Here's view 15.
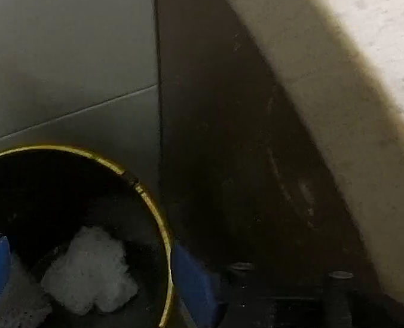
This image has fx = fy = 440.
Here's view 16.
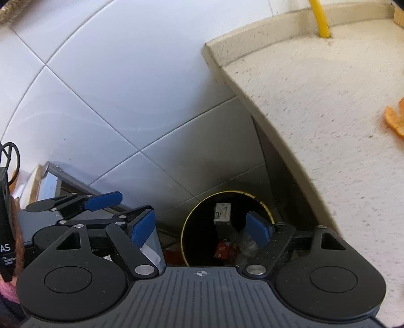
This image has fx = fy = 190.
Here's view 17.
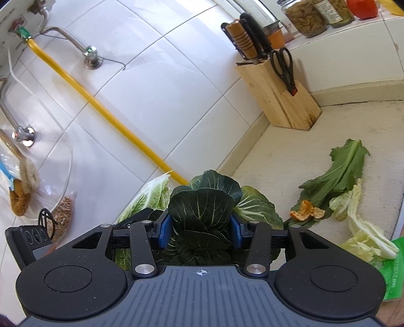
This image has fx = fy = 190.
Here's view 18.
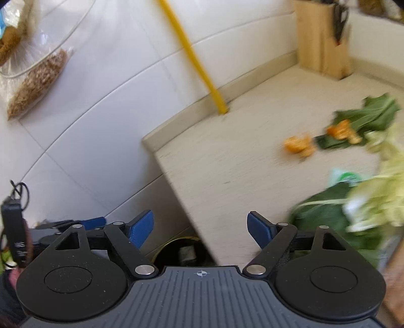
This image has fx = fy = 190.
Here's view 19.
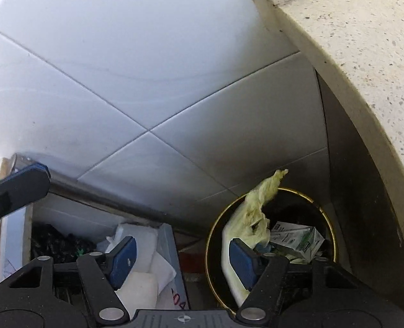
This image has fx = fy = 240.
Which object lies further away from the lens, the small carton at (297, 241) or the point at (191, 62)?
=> The small carton at (297, 241).
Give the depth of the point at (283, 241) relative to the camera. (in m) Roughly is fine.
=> 0.43 metres.
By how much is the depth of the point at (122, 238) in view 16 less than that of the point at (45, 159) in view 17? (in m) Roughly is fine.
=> 0.28 metres.
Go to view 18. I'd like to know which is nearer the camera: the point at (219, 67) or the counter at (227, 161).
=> The counter at (227, 161).
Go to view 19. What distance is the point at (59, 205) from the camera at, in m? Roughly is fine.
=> 0.42 metres.
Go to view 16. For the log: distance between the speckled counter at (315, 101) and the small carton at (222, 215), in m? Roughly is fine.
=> 0.36 metres.
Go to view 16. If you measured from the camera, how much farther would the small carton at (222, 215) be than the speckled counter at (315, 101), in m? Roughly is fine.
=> 0.31 metres.
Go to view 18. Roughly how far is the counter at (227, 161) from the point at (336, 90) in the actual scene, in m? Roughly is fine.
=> 0.31 metres.
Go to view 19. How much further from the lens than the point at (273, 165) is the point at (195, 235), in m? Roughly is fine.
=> 0.25 metres.
